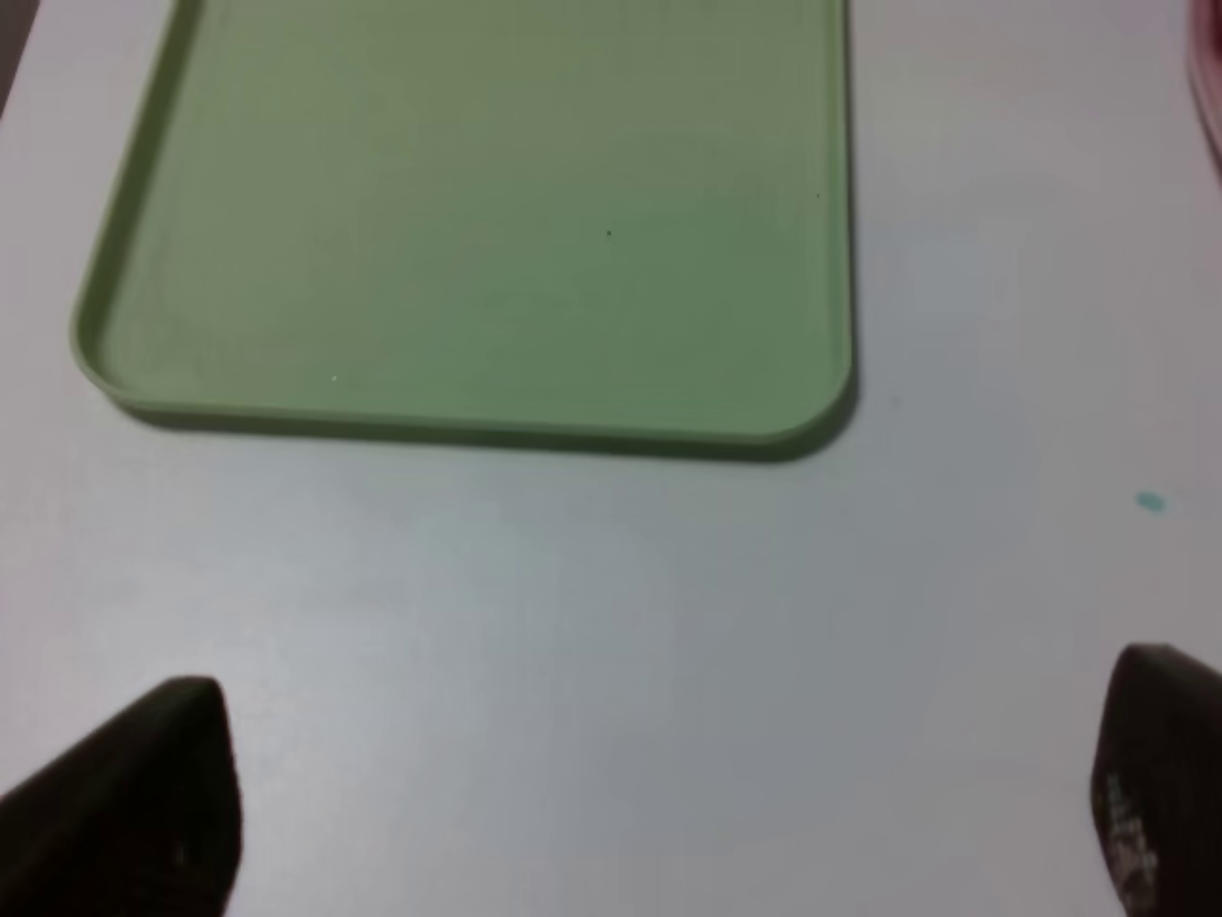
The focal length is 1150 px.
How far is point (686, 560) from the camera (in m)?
0.359
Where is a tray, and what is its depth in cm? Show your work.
Position in the image: (531, 220)
Edge pixels: (104, 228), (848, 228)
Size in the image = 848 - 104 = 744 px
Actual size ~ 26.1 cm
Depth = focal length * actual size / size in the image = 1150 * 26.1 / 744 = 40.3 cm
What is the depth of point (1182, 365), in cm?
38.5
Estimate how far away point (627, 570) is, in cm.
35.8
